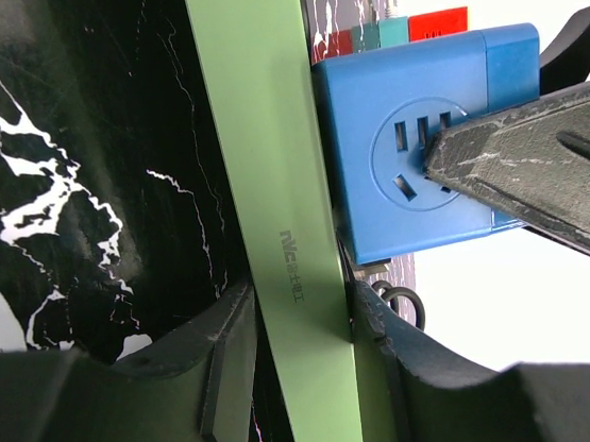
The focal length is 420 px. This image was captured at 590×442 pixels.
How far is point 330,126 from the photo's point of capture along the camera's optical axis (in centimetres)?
11.7

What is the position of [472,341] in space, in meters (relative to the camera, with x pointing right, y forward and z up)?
(0.306, 0.692, -0.208)

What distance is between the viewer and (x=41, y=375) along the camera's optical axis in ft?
0.109

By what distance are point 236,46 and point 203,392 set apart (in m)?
0.084

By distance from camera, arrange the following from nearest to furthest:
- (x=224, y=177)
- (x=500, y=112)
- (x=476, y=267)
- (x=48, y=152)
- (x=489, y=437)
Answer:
(x=489, y=437) → (x=48, y=152) → (x=500, y=112) → (x=224, y=177) → (x=476, y=267)

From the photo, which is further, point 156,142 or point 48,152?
point 156,142

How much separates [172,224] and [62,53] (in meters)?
0.052

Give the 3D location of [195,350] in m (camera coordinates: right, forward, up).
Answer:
(-0.020, 0.082, -0.026)

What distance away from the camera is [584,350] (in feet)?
2.076

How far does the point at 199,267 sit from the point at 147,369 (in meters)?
0.069

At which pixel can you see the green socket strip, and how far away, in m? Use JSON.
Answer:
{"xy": [258, 138], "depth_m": 0.116}

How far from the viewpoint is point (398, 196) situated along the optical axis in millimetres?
121

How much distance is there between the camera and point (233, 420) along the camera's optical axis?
9.1cm

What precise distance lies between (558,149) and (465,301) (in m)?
0.626

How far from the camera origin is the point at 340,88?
0.112 m

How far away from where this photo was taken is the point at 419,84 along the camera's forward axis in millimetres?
112

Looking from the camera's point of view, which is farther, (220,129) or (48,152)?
(220,129)

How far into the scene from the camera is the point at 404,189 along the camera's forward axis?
0.121 m
